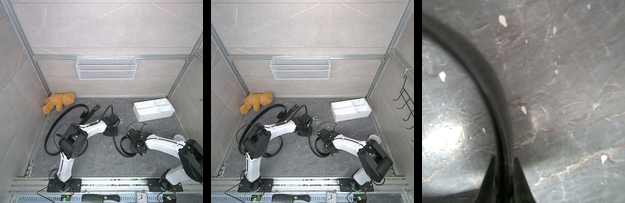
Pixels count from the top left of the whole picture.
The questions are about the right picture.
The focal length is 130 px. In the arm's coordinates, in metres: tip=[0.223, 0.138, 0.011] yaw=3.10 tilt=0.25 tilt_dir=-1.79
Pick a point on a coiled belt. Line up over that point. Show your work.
Coiled belt: pixel (486, 77)
Going straight down, the gripper lands at: (508, 157)
Gap right in the picture ≈ -0.015 m
Gap up in the picture ≈ 0.057 m
Picture right, in the arm's axes = (cos(yaw), sin(yaw)) = (cos(3.10), sin(3.10)) = (-0.999, 0.042)
Picture up, in the arm's axes = (-sin(yaw), cos(yaw)) = (-0.042, -0.999)
Move = gap right * picture right + gap up * picture up = -0.015 * (-0.999, 0.042) + 0.057 * (-0.042, -0.999) = (0.013, -0.058) m
New position = tip + move = (0.223, 0.138) + (0.013, -0.058) = (0.236, 0.080) m
Length of the move = sqrt(0.013^2 + (-0.058)^2) = 0.059 m
Lined up already (within 0.02 m)? 0.059 >= 0.02, so no
